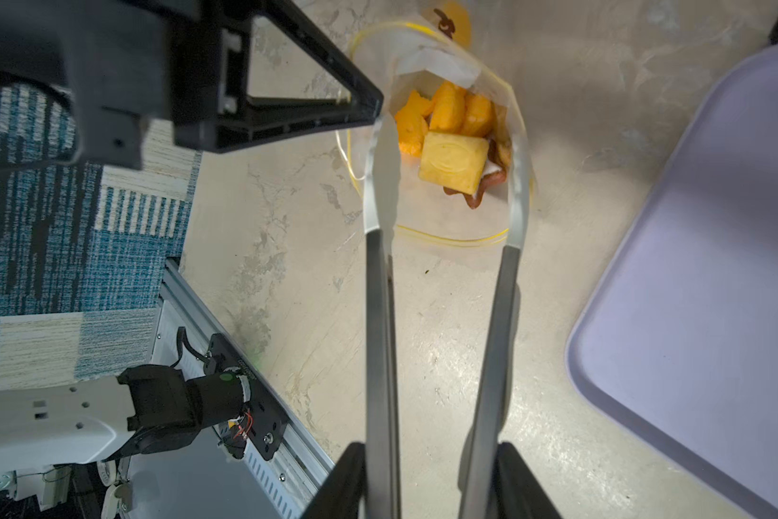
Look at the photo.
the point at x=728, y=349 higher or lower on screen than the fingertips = higher
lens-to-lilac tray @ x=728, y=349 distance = 0.195m
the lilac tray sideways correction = 0.179m right
